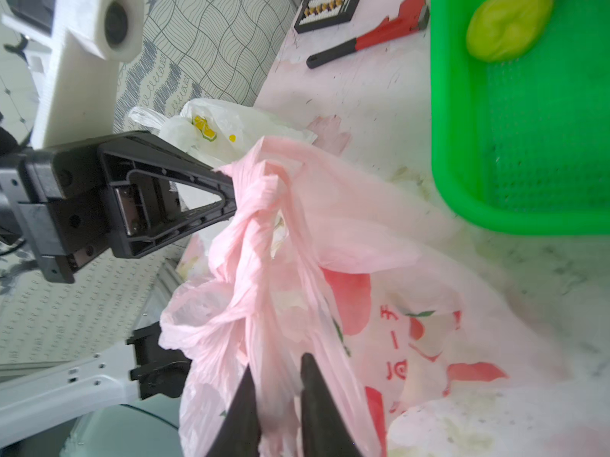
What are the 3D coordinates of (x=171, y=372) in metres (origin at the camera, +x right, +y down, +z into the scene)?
(-0.188, 0.188, 0.342)

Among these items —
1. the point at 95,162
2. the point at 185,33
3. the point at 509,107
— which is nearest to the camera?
the point at 95,162

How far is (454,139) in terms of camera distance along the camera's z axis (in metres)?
0.27

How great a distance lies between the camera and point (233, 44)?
58.8 centimetres

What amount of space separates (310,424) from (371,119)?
1.396 feet

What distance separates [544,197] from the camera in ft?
0.94

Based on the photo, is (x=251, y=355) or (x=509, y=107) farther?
(x=509, y=107)

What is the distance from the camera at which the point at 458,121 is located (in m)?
0.29

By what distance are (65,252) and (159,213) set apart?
0.168 ft

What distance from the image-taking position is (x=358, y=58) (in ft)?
1.55

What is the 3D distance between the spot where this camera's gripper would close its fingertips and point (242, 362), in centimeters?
1.4

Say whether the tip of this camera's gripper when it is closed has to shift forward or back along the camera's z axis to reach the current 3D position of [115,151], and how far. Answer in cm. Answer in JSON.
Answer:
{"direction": "forward", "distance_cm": 2.8}

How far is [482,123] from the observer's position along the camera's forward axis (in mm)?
332

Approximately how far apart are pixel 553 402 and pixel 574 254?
123 mm

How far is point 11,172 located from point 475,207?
0.30m

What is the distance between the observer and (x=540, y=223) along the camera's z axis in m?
0.20

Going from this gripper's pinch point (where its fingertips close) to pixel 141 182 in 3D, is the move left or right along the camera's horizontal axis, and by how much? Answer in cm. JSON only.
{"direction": "left", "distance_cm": 8.5}

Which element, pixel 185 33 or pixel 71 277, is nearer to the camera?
pixel 71 277

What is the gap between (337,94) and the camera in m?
0.48

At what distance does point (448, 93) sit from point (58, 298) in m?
0.75

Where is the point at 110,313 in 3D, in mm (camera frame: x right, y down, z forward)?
(-479, 195, 582)

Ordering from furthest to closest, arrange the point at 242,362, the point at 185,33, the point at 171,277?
the point at 171,277, the point at 185,33, the point at 242,362

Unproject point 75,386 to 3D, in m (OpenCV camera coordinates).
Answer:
(-0.277, 0.178, 0.282)

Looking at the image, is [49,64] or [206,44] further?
[206,44]

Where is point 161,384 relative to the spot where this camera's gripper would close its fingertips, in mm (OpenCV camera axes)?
(-184, 146, 231)

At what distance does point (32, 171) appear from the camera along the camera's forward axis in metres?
0.10

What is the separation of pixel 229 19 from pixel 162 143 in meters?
0.58
